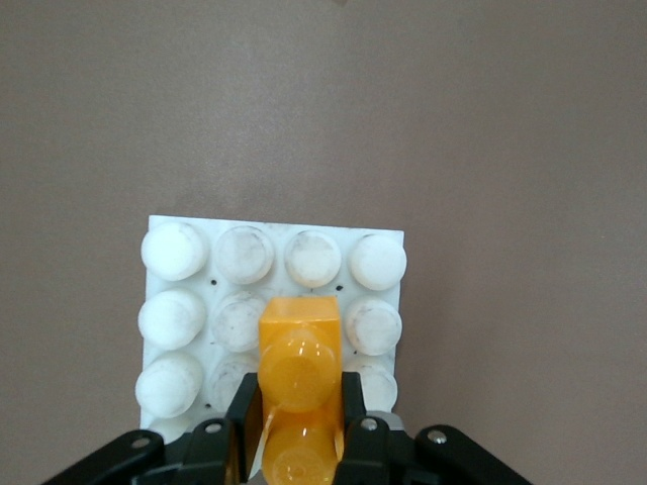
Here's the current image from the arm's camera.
Straight-line distance, the yellow block located at <297, 364> to the surface at <202, 233>: 8.6 cm.
The camera sees the yellow block located at <297, 364> at a depth of 13.1 cm.
In camera coordinates, the surface at <202, 233> has a depth of 18.5 cm.
The surface at <335, 124> is at a depth of 20.3 cm.
The estimated distance from the surface at <145, 76> to the surface at <321, 223> is 11.4 cm.
The actual distance between the surface at <335, 124> and the surface at <301, 110> is close to 1.9 cm.
